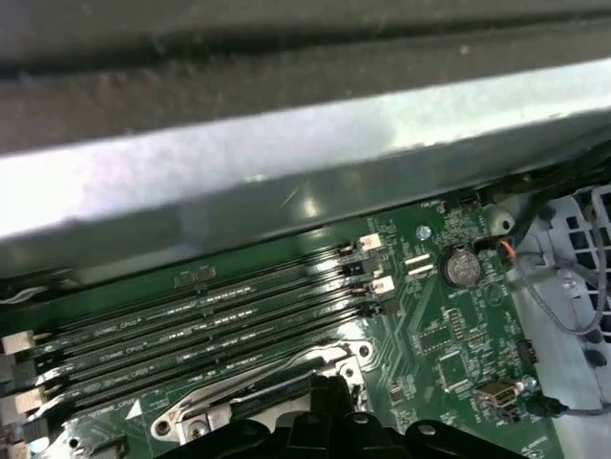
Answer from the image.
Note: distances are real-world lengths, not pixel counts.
Measure the straight-line distance from the point at (519,185) to the point at (316,296). Answer: As the crow flies, the point at (519,185) to the point at (316,296) is 13 cm.
How far is the point at (537,215) located from the point at (385,270)? Answer: The direct distance between the point at (537,215) and the point at (385,270) works out to 13 cm.
closer to camera: the point at (385,270) or the point at (131,313)? Answer: Measured from the camera, the closer of the point at (385,270) and the point at (131,313) is the point at (131,313).
